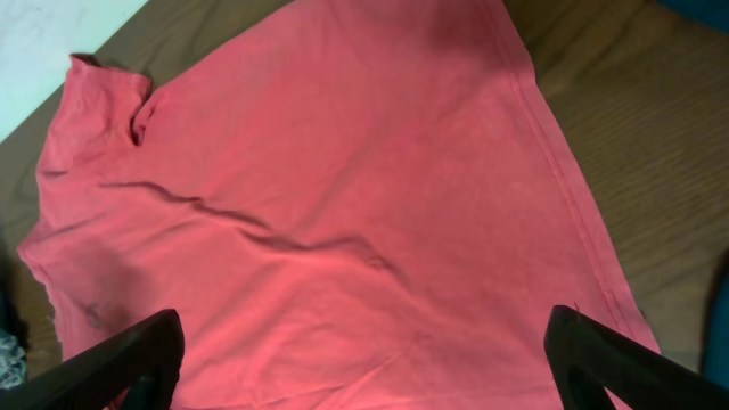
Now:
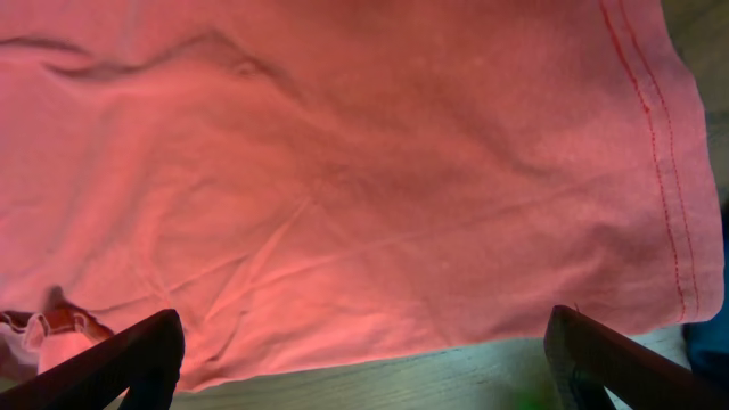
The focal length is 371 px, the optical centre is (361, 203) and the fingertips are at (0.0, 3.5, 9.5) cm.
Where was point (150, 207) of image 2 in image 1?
[276, 335]
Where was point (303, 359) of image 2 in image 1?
out of view
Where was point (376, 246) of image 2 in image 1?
[443, 397]
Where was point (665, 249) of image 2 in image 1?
out of view
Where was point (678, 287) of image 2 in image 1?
out of view
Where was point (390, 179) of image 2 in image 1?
[460, 351]
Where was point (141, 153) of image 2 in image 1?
[284, 296]
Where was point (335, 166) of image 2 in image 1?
[423, 335]
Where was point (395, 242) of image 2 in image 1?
[458, 396]
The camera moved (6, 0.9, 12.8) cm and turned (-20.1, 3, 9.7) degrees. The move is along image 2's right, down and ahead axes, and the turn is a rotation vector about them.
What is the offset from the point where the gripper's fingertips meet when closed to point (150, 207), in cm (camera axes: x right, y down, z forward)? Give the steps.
In image 1: (276, 335)
Lens distortion: small
Corrected for the turn = (276, 335) rotated by (20.1, -3, -9.7) degrees = (273, 214)
Parallax in x = 273 − 150 = 123 px
Pixels from centre = 273 − 361 = -88 px
Depth = (focal length × move right − pixels from centre × move ahead) ÷ parallax = (371 × 6 − (-88) × 12.8) ÷ 123 = (2226 − (-1126.4)) ÷ 123 = 3352.4 ÷ 123 = 27.3 cm
Right of the camera = (x − centre x) × depth ÷ focal length = (150 − 361) × 27.3 ÷ 371 = -15.5 cm
Down from the camera = (y − centre y) × depth ÷ focal length = (207 − 203) × 27.3 ÷ 371 = 0.3 cm
From the fingertips = (right, down, depth) − fingertips = (-15.5, 0.3, 27.3) − (0.0, 3.5, 9.5) = (-15.5, -3.2, 17.8) cm
Would the fingertips close on that exact spot? no
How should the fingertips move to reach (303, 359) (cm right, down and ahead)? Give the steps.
In image 1: out of view, so can't triangulate
Estimated depth ≈ 27.3 cm
Right of the camera = (x − centre x) × depth ÷ focal length = (303 − 361) × 27.3 ÷ 371 = -4.3 cm
Down from the camera = (y − centre y) × depth ÷ focal length = (359 − 203) × 27.3 ÷ 371 = 11.5 cm
From the fingertips = (right, down, depth) − fingertips = (-4.3, 11.5, 27.3) − (0.0, 3.5, 9.5) = (-4.3, 8.0, 17.8) cm
Would the fingertips close on that exact spot? no
